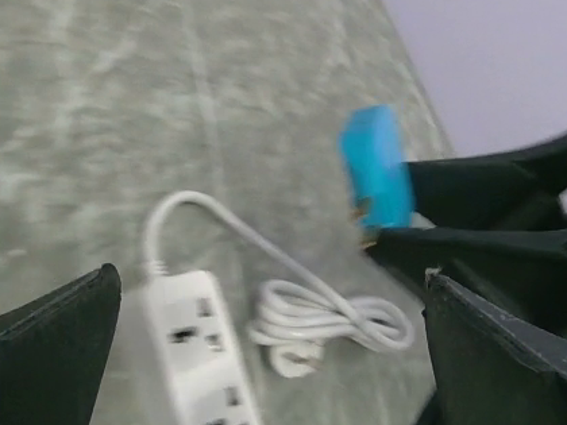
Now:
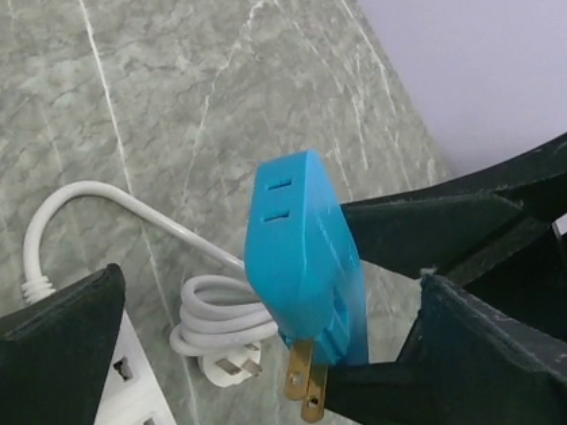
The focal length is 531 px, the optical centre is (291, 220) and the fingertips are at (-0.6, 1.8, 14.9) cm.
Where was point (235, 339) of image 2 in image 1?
[302, 333]
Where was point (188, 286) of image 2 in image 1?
[266, 286]
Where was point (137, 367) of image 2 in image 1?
[226, 343]
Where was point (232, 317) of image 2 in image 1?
[301, 316]
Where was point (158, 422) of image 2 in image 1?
[240, 391]
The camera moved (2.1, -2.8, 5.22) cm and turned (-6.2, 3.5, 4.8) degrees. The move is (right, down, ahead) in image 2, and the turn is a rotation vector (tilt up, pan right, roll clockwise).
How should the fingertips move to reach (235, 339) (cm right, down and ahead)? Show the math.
Match in image 1: (302, 333)
Lens distortion: small
With the camera's turn undone = (302, 333) rotated by (6.2, -3.5, -4.8) degrees = (277, 274)
Parallax in y = 274 − 339 = -65 px
Pixels from centre = 274 − 220 = 54 px
Depth = (focal length × move down − pixels from centre × move ahead) / parallax = (531 × (-2.8) − 54 × 5.22) / (-65) = (-1486.8 − 281.88) / (-65) = -1768.68 / (-65) = 27.2 cm
Right of the camera = (x − centre x) × depth / focal length = (235 − 291) × 27.2 / 531 = -2.9 cm
Down from the camera = (y − centre y) × depth / focal length = (339 − 220) × 27.2 / 531 = 6.1 cm
From the fingertips = (right, down, depth) − fingertips = (-2.9, 6.1, 27.2) − (-0.6, 1.8, 14.9) = (-2.3, 4.3, 12.3) cm
Between the fingers? no
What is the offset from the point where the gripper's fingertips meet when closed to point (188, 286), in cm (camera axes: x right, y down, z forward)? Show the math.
Match in image 1: (266, 286)
Lens distortion: small
With the camera's turn undone = (266, 286) rotated by (6.2, -3.5, -4.8) degrees = (237, 232)
Parallax in y = 232 − 286 = -54 px
Pixels from centre = 232 − 220 = 12 px
Depth = (focal length × move down − pixels from centre × move ahead) / parallax = (531 × (-2.8) − 12 × 5.22) / (-54) = (-1486.8 − 62.64) / (-54) = -1549.44 / (-54) = 28.7 cm
Right of the camera = (x − centre x) × depth / focal length = (188 − 291) × 28.7 / 531 = -5.6 cm
Down from the camera = (y − centre y) × depth / focal length = (286 − 220) × 28.7 / 531 = 3.6 cm
From the fingertips = (right, down, depth) − fingertips = (-5.6, 3.6, 28.7) − (-0.6, 1.8, 14.9) = (-5.0, 1.8, 13.8) cm
Between the fingers? no
